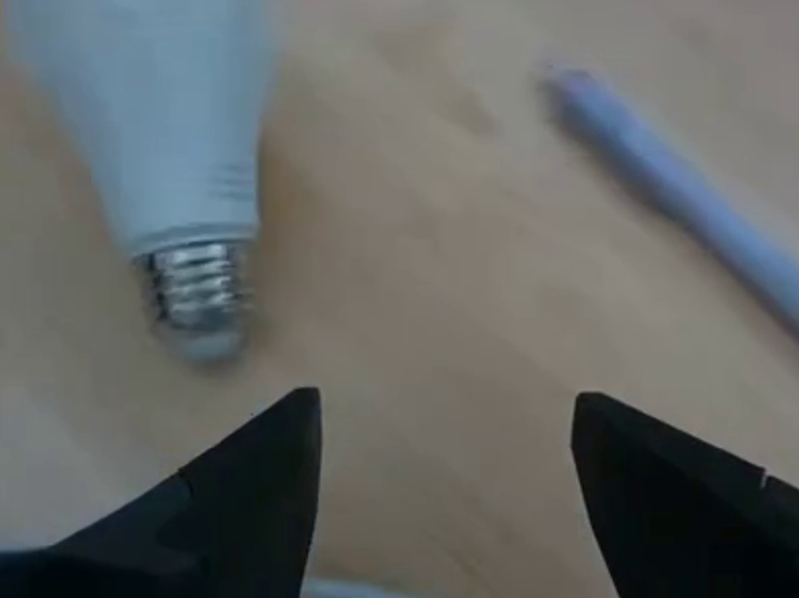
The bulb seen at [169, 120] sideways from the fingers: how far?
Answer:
Approximately 5.5 cm left.
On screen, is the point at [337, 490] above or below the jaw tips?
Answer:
In the photo, the point at [337, 490] is below the jaw tips.
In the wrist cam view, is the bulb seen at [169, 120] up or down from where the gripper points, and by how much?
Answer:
Around 4.2 cm up, I think.
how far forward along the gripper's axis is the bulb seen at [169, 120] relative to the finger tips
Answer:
About 4.4 cm, forward only.
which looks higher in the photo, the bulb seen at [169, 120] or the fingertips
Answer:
The bulb seen at [169, 120] is higher in the photo.
